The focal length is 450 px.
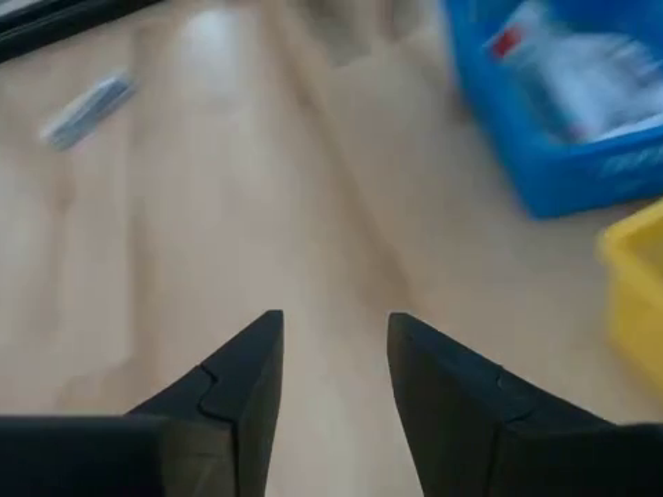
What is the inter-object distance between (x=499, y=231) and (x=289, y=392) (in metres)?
0.126

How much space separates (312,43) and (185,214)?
0.182 m

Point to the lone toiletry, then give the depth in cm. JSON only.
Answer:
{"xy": [87, 108], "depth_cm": 35.0}

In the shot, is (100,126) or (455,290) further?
(100,126)

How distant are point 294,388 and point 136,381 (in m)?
0.079

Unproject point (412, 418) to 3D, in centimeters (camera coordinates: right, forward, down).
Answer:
(1.6, 9.1, 3.4)

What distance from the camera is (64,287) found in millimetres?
253

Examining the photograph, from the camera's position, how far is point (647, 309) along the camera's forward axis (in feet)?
0.477

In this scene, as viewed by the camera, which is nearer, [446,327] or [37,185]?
[446,327]

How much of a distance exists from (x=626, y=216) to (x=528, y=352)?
0.085 meters

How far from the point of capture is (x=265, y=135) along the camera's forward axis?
0.300 metres

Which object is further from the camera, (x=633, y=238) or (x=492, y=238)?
(x=492, y=238)

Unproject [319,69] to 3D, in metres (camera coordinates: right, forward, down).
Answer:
(-0.009, 0.333, -0.133)

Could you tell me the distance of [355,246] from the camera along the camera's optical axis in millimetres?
233

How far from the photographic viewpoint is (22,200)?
309 millimetres

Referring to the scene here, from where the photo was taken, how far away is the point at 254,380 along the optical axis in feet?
0.223

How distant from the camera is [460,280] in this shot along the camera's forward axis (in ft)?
0.693

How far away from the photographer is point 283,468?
0.175m
